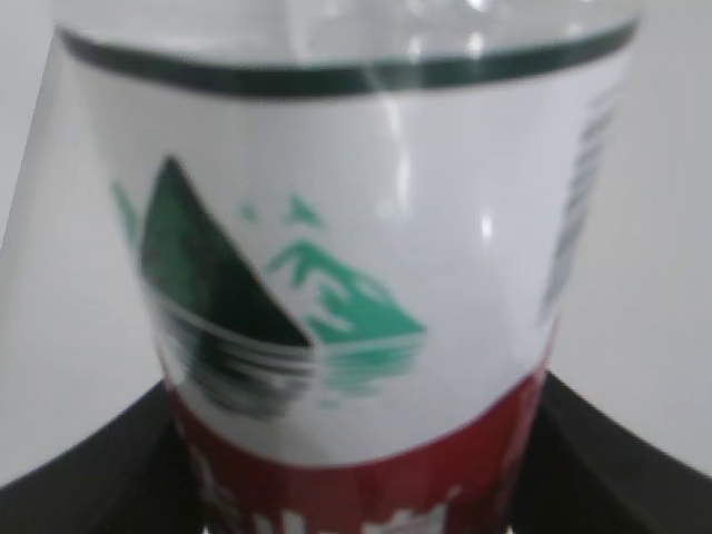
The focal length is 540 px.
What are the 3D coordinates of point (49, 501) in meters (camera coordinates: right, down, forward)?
(-0.036, 0.029, 0.063)

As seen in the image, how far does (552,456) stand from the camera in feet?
0.283

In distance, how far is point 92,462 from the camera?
0.073m

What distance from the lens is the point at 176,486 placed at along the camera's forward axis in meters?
0.086

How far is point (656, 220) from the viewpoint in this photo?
0.801 feet

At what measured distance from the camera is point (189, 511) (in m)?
0.093

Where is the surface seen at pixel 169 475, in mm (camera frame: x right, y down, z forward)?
(-28, 34, 83)

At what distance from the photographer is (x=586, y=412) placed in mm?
89

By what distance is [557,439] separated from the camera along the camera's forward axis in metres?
0.084

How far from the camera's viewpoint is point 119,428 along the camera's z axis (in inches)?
3.23

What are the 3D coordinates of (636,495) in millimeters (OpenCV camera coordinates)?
(33, 30, 66)

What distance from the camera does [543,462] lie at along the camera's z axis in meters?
0.090
